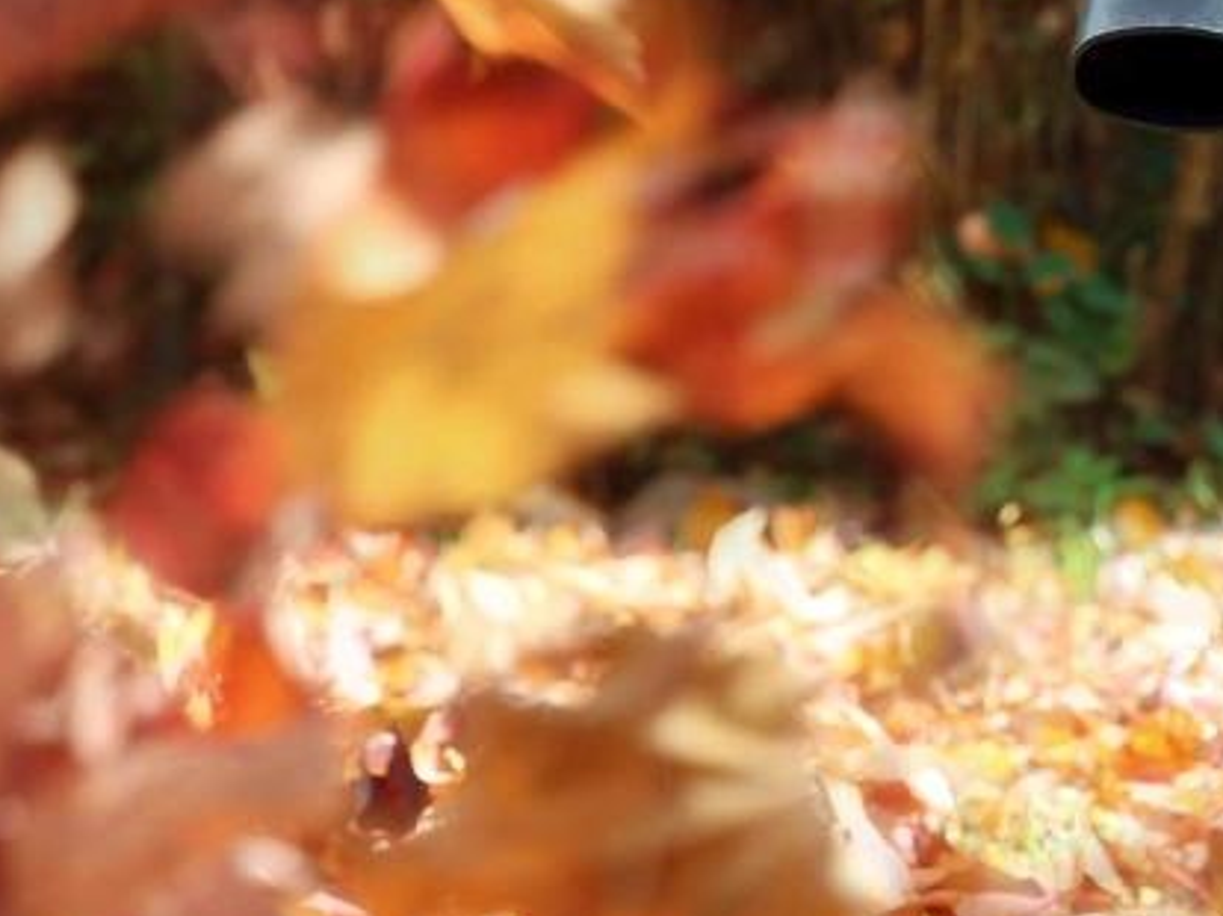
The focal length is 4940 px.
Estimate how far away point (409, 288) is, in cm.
110.1
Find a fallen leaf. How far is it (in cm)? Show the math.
Pixel: (642, 822)
Endpoints: (376, 858), (837, 840)
Size in the image = √((837 - 376)² + (858 - 840)²) = 461 px
Real size ≈ 9.8 cm
Depth = focal length · real size / size in the image = 4940 · 9.8 / 461 = 105.0 cm
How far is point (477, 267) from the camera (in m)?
1.109
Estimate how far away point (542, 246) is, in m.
1.117
